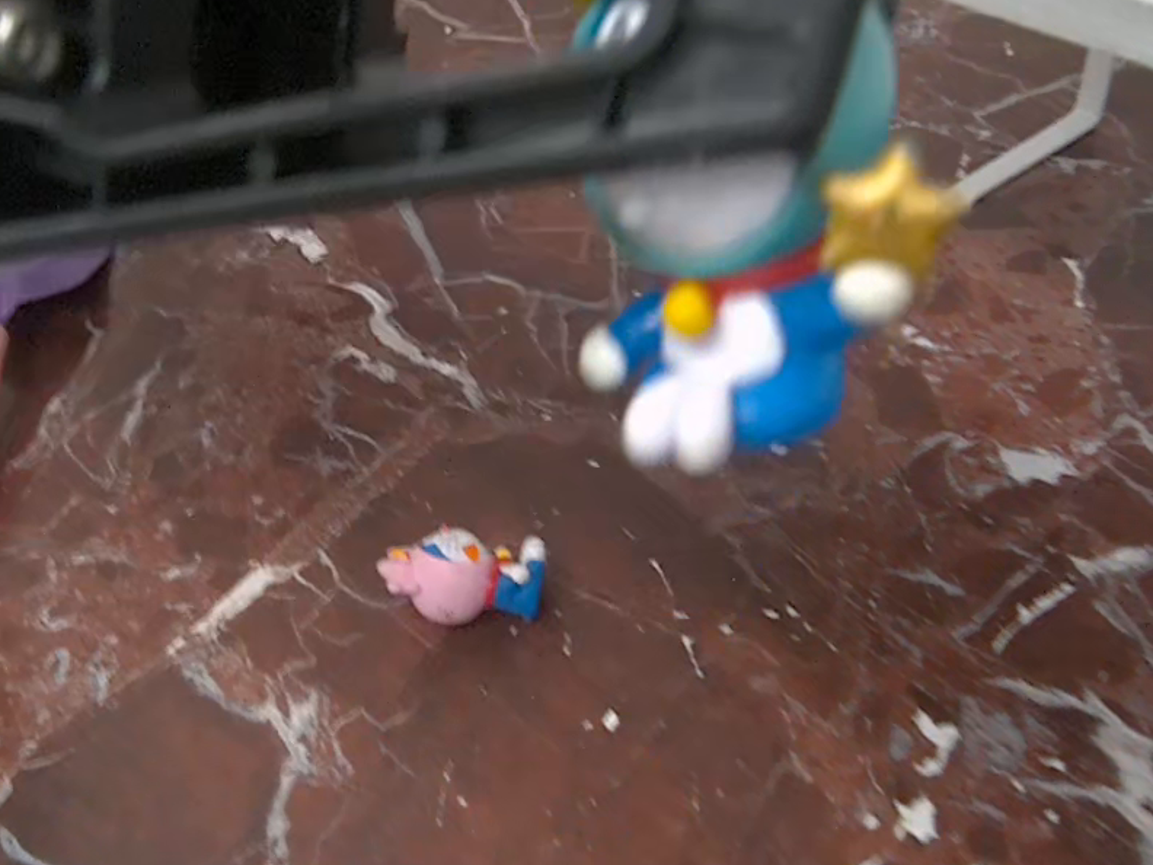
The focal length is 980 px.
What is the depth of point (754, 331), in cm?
9.3
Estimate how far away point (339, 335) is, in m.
0.447
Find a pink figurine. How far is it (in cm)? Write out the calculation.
Position in the image: (457, 581)
Endpoints: (382, 576), (543, 576)
Span in pixels = 543 − 382 = 161 px
True span ≈ 5.1 cm
Depth = focal length × true span / span in pixels = 980 × 5.1 / 161 = 31.0 cm
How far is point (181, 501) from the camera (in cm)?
39.7
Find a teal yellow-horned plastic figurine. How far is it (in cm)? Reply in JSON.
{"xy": [798, 246], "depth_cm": 8.8}
